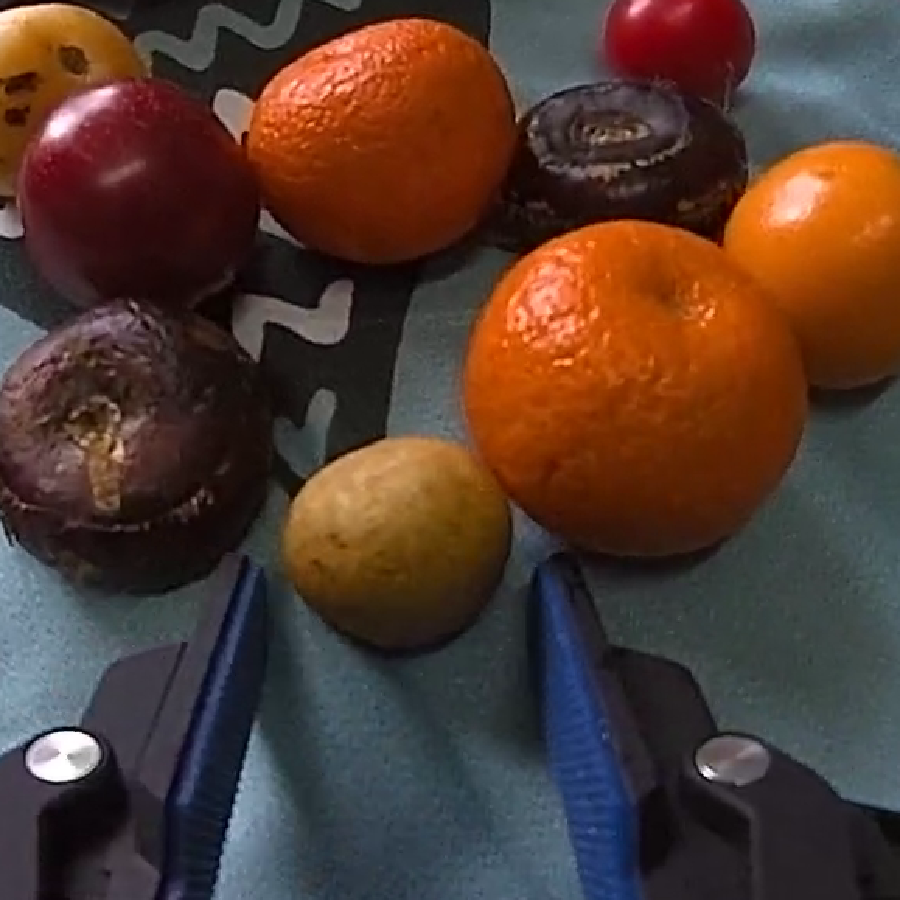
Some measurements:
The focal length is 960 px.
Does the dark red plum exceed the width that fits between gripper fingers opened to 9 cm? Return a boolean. false
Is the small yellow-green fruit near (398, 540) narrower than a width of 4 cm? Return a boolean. true
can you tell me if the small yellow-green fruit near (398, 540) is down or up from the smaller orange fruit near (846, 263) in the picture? down
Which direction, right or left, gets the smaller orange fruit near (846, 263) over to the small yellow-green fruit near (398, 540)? left
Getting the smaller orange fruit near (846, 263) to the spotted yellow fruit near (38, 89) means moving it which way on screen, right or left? left
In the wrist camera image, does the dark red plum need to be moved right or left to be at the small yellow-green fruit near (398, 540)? right
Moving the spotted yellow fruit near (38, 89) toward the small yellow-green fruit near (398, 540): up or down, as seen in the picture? down
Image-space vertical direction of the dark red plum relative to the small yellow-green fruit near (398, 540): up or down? up
